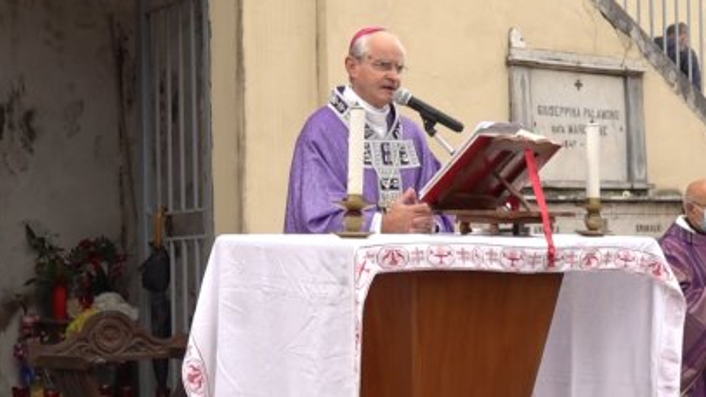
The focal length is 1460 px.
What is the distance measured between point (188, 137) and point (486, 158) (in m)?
4.78

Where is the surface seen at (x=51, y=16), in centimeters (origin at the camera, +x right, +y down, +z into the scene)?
(-229, -138, 1115)

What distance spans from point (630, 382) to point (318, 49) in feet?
12.4

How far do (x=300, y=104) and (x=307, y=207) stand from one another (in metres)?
3.28

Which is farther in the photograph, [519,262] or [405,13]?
[405,13]

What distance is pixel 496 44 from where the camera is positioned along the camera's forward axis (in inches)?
369

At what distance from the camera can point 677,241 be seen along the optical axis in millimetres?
8438

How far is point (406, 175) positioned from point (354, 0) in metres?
3.25

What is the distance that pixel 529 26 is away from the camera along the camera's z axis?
954 cm

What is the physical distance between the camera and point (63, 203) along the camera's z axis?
11169mm

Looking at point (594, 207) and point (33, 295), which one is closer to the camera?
point (594, 207)

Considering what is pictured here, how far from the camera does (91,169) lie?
11.3m

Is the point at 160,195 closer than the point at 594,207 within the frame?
No

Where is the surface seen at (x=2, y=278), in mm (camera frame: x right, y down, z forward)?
(-2566, 584, 10812)

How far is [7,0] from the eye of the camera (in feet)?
35.8

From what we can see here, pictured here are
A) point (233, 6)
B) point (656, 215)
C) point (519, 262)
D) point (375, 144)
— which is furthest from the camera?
point (656, 215)

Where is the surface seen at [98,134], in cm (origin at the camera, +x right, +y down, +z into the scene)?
(-198, -50, 1140)

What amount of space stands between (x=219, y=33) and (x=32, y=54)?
3056 millimetres

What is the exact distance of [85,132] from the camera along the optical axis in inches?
446

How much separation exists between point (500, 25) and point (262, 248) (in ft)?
15.9

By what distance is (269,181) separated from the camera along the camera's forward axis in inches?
328

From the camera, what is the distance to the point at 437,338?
4.64m

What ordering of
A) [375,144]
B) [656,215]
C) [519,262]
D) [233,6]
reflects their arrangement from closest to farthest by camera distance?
[519,262]
[375,144]
[233,6]
[656,215]
